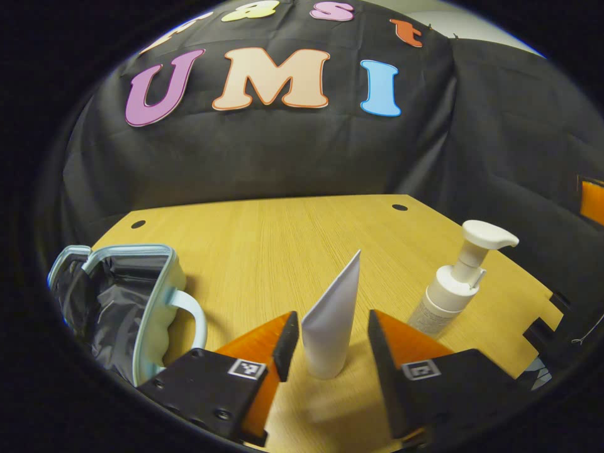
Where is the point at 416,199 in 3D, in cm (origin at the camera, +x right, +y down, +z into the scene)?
(47.4, -13.1, 73.4)

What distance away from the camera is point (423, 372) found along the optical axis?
0.05 metres

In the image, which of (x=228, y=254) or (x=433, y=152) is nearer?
(x=228, y=254)

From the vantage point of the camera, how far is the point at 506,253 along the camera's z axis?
500mm

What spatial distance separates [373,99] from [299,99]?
0.25 meters

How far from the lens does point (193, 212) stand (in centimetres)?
58.2

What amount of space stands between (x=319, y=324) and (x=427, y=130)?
844 millimetres

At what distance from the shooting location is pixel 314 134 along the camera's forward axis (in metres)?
0.57

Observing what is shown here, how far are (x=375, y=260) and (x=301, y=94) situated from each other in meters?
0.57

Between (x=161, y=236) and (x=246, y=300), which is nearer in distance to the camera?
(x=246, y=300)

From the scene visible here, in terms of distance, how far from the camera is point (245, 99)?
0.47 metres

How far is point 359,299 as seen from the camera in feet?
0.88

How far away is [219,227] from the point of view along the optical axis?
0.49 meters

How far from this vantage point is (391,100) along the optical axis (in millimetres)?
523

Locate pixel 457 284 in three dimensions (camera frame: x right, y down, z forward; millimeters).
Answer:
(131, 58, 128)

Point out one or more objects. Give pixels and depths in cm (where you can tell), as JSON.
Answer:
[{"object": "pale blue suitcase", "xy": [122, 302]}, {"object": "white pump bottle", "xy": [452, 289], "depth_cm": 12.6}, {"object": "wooden table", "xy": [285, 239], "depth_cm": 43.4}, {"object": "white tube", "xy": [329, 321], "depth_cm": 11.0}]

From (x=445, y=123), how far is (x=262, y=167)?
2.550 ft

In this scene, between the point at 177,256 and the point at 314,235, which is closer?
the point at 177,256
